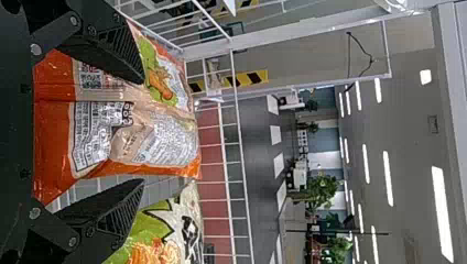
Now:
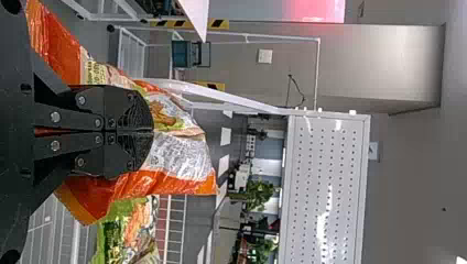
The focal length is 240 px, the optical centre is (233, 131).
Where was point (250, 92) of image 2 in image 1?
[299, 72]
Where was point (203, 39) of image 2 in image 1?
[233, 10]
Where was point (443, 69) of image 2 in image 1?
out of view
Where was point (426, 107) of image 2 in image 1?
out of view
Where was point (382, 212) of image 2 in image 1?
out of view
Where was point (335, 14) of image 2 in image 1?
out of view
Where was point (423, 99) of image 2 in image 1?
out of view
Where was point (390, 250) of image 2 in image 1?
out of view
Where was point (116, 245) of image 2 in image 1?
out of view
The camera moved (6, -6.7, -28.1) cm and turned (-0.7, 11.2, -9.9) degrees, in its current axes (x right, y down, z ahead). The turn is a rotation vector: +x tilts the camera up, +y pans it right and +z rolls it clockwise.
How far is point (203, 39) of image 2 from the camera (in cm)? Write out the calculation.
Same point in image 1: (233, 10)
Lens distortion: small
Without the rotation = (233, 10) rotated by (0.7, -11.2, 9.9) degrees = (207, 3)
Shift in y = 3 - 39 = -36 px
Pixels from centre = 3 - 131 = -128 px
Depth = (focal length * move down - pixels from centre * move ahead) / shift = (240 * (-6.7) - (-128) * (-28.1)) / (-36) = (-1608 - 3596.8) / (-36) = -5204.8 / (-36) = 144.6 cm
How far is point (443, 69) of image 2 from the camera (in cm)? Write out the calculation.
Same point in image 1: out of view, so can't triangulate
Depth ≈ 199.8 cm
